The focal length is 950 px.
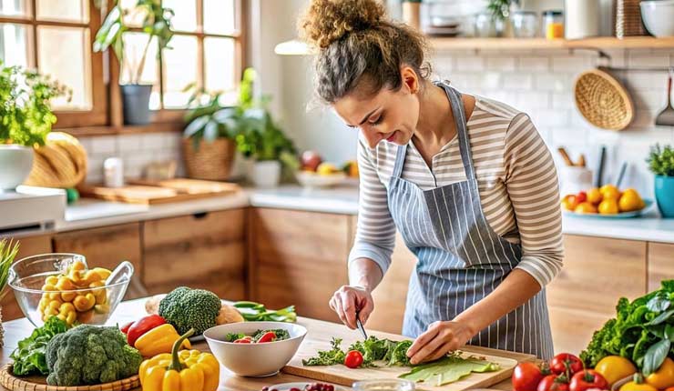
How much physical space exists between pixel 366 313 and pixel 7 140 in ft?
6.69

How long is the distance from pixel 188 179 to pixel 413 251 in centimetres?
255

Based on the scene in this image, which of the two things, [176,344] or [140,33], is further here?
[140,33]

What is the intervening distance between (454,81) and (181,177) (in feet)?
5.21

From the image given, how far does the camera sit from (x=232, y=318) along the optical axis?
2463 millimetres

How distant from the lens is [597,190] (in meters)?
4.14

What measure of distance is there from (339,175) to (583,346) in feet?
5.45

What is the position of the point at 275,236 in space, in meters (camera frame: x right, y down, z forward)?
(-0.31, 0.21, 4.84)

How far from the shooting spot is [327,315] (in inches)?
186

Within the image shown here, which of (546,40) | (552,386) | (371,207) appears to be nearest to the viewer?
(552,386)

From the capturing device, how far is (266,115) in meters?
5.21

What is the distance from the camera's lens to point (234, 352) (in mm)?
2127

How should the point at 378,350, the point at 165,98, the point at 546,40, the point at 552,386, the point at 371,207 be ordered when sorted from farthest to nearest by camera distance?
the point at 165,98 > the point at 546,40 > the point at 371,207 > the point at 378,350 > the point at 552,386

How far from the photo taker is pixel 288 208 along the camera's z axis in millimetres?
4758

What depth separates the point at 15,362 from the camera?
7.18 ft

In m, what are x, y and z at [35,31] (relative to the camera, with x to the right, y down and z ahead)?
(-1.43, -0.78, 4.53)

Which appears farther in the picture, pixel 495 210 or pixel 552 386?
pixel 495 210

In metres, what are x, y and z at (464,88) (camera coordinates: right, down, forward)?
(0.66, -0.56, 4.98)

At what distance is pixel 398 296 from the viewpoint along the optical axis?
4.45 m

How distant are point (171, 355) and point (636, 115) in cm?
309

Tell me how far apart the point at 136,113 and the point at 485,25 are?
1838mm

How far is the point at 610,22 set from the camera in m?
4.43

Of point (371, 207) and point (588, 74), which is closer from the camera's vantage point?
point (371, 207)
